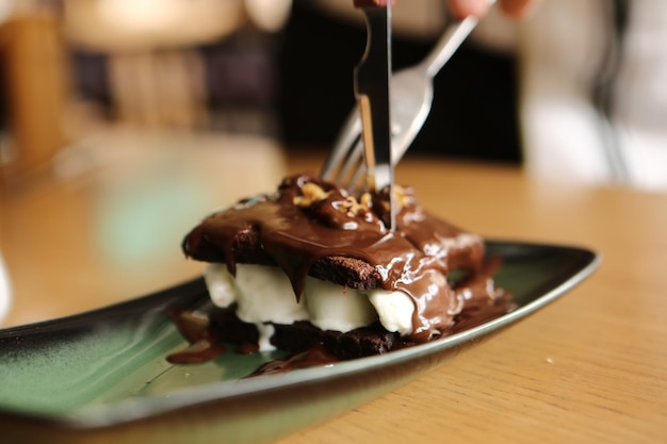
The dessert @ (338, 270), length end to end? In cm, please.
Approximately 11.6 centimeters.

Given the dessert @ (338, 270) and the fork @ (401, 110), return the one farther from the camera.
The fork.

